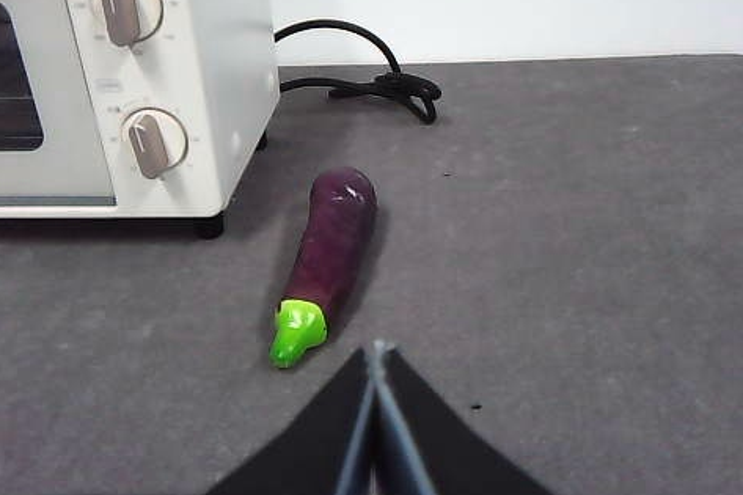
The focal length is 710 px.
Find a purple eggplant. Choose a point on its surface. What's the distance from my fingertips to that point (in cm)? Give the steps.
Where the fingertips would meet: pixel (381, 364), depth ≈ 13.4 cm
Purple eggplant: pixel (325, 260), depth ≈ 38.0 cm
Ahead = object depth − fingertip depth = 38.0 − 13.4 = 24.6 cm
Right of the fingertips ≈ -3.0 cm
Down from the fingertips ≈ -0.8 cm
Distance = √(ahead² + right² + down²) = √(24.6² + (-3.0)² + (-0.8)²) = 24.8 cm
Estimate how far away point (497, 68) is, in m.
0.766
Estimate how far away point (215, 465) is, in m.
0.300
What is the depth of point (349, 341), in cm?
36.9
